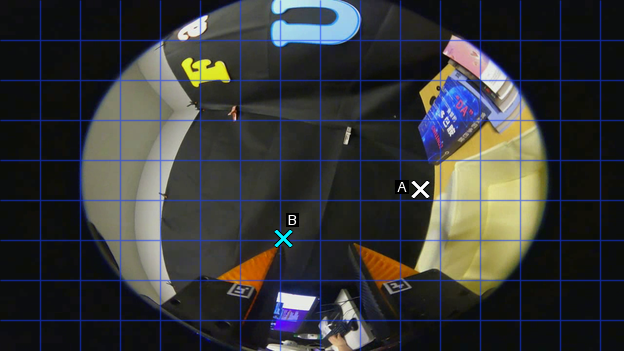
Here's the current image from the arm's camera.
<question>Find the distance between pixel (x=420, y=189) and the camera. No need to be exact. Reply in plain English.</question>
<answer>Seen from the camera, pixel (x=420, y=189) lies at a depth of 29 inches.</answer>
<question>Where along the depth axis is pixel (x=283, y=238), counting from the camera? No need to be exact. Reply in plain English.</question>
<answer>The camera depth at pixel (x=283, y=238) is 29 inches.</answer>
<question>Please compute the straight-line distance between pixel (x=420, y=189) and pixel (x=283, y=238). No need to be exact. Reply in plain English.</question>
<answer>The distance separating pixel (x=420, y=189) and pixel (x=283, y=238) is roughly 30 inches.</answer>
